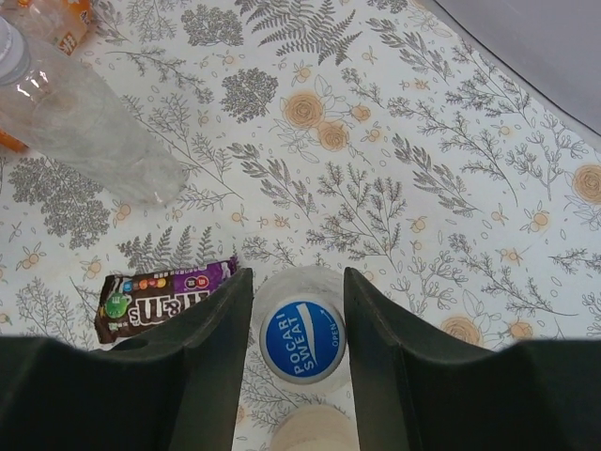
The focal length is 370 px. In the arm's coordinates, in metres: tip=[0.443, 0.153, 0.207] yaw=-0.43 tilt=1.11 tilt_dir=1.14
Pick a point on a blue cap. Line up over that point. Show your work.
Blue cap: at (303, 337)
Going straight down, the gripper lands at: (301, 301)
Error right in the image: about 0.001 m
Error up in the image: about -0.022 m
Image right, in the arm's axes = (cos(yaw), sin(yaw)) = (cos(-0.43), sin(-0.43)) = (0.909, -0.417)
Image up, in the arm's axes = (-sin(yaw), cos(yaw)) = (0.417, 0.909)
Move = error right * image right + error up * image up = 0.001 * (0.909, -0.417) + (-0.022) * (0.417, 0.909) = (-0.008, -0.020) m
New position = tip + move = (0.443, 0.153) + (-0.008, -0.020) = (0.435, 0.133) m
Distance to move = sqrt((-0.008)^2 + (-0.020)^2) = 0.022 m
Lined up already (within 0.02 m)? 0.022 >= 0.02, so no
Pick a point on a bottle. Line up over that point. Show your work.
Bottle: at (59, 108)
Going straight down, the gripper lands at: (301, 301)
Error right in the image: about -0.129 m
Error up in the image: about 0.093 m
Image right, in the arm's axes = (cos(yaw), sin(yaw)) = (cos(-0.43), sin(-0.43)) = (0.909, -0.417)
Image up, in the arm's axes = (-sin(yaw), cos(yaw)) = (0.417, 0.909)
Move = error right * image right + error up * image up = -0.129 * (0.909, -0.417) + 0.093 * (0.417, 0.909) = (-0.078, 0.138) m
New position = tip + move = (0.443, 0.153) + (-0.078, 0.138) = (0.365, 0.291) m
Distance to move = sqrt((-0.078)^2 + 0.138^2) = 0.159 m
Lined up already (within 0.02 m)? 0.159 >= 0.02, so no
